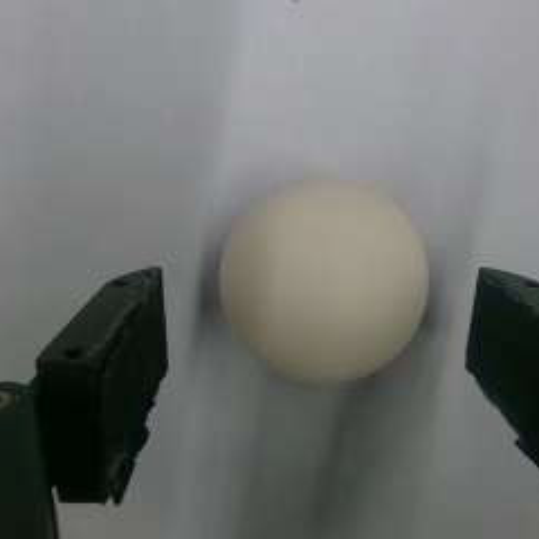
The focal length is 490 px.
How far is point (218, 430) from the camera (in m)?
0.123
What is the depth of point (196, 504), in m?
0.127
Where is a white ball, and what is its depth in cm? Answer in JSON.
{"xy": [324, 266], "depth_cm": 7.7}
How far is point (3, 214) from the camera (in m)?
0.118
